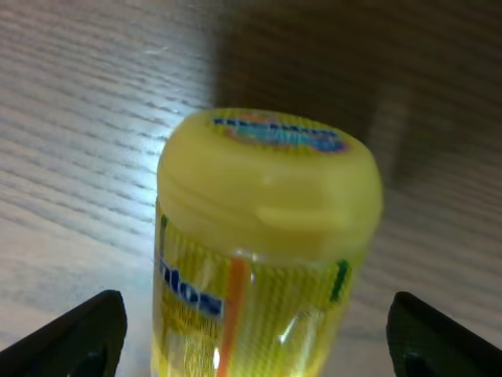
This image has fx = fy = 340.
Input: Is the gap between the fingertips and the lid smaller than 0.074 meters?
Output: Yep.
